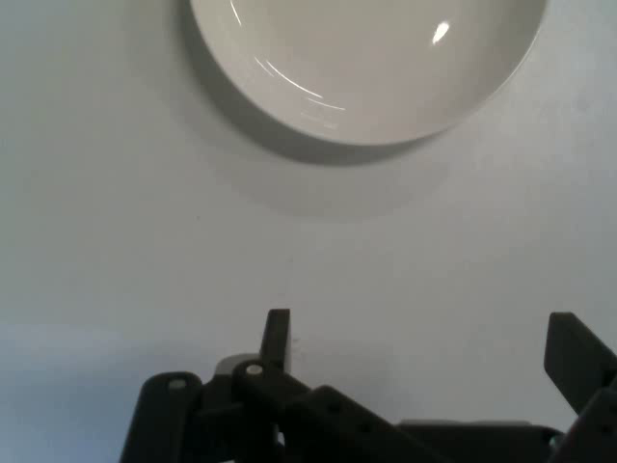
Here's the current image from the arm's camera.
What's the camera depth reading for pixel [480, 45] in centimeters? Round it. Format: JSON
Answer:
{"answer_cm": 30}
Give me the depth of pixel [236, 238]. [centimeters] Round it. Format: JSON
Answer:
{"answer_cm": 31}
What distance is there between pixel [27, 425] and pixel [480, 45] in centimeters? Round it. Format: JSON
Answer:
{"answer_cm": 31}
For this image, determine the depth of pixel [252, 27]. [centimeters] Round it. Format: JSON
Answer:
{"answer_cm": 30}
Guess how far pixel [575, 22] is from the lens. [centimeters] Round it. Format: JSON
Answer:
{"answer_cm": 32}
